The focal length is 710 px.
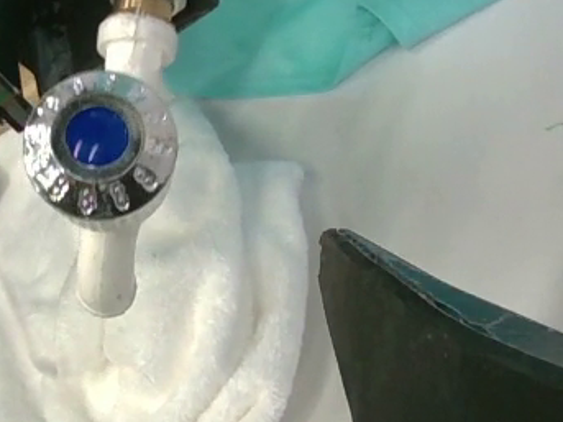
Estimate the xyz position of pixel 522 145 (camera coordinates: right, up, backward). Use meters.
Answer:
(0.120, 0.035, -0.398)

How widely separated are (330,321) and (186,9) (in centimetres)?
14.2

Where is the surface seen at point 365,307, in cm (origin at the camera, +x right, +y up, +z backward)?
(1.3, -1.6, -12.9)

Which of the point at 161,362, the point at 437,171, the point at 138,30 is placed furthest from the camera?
the point at 437,171

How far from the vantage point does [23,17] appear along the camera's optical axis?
273 mm

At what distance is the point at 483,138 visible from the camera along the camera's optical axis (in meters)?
0.411

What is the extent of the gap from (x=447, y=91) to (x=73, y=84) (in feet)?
1.008

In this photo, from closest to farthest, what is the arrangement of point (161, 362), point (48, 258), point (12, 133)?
point (161, 362) → point (48, 258) → point (12, 133)

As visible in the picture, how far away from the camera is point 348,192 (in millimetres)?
439

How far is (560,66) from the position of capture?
40.7cm

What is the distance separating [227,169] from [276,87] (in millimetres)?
116

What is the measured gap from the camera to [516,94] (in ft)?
1.355

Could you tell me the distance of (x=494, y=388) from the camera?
0.088 metres

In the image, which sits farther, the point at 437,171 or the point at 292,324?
the point at 437,171

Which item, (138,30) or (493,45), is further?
(493,45)

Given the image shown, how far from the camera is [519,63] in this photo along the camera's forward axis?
1.377 feet

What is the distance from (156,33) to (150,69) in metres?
0.012

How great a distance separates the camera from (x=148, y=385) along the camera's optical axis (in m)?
0.371

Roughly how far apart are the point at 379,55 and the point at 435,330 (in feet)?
1.281

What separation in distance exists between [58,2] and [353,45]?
0.237 meters

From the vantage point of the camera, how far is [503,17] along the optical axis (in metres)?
0.438

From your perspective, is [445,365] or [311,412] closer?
[445,365]

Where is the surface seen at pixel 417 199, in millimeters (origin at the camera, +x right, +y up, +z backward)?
(71, 7, -415)
